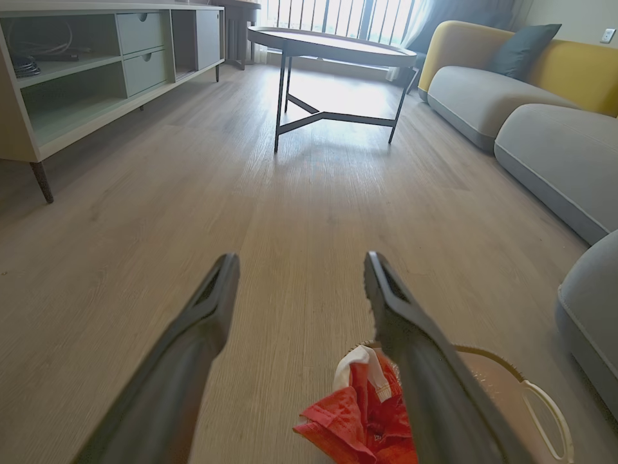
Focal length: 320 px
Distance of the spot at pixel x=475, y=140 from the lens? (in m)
1.816 meters or so.
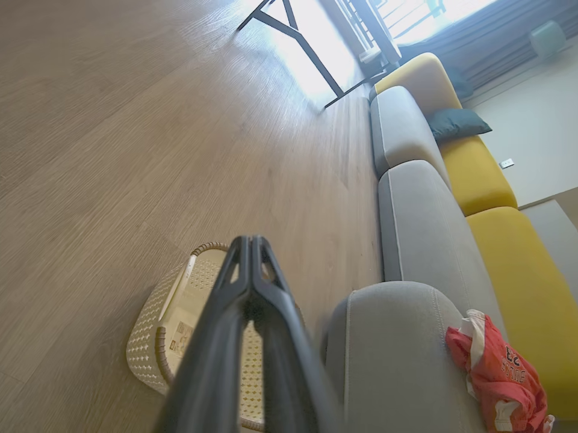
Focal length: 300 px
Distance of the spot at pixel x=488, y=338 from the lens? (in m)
0.594 meters or so.
